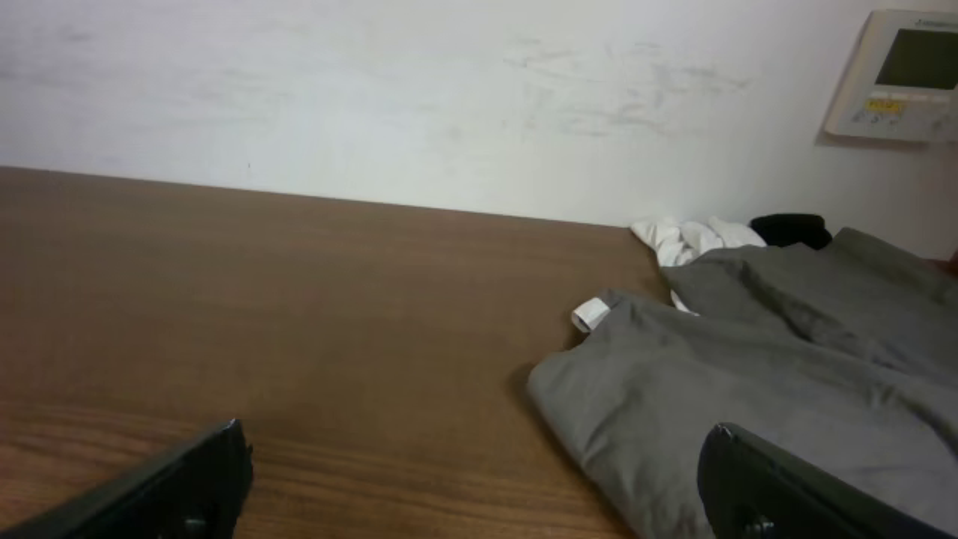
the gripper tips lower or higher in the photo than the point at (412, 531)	higher
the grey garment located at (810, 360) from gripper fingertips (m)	0.33
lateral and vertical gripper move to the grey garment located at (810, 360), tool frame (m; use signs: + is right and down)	(0.23, 0.12)
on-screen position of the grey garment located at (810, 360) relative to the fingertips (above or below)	above
